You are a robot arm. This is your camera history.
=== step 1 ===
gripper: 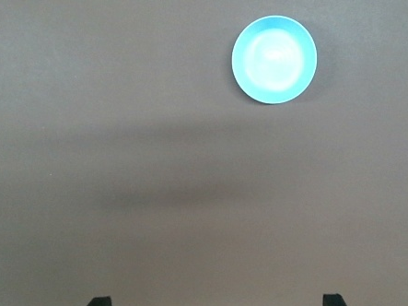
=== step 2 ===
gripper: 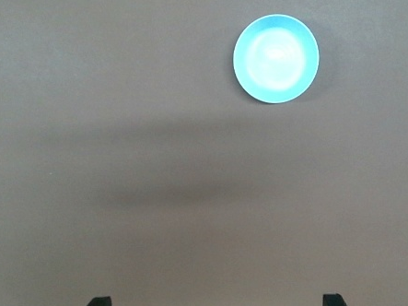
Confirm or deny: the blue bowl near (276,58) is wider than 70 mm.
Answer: yes
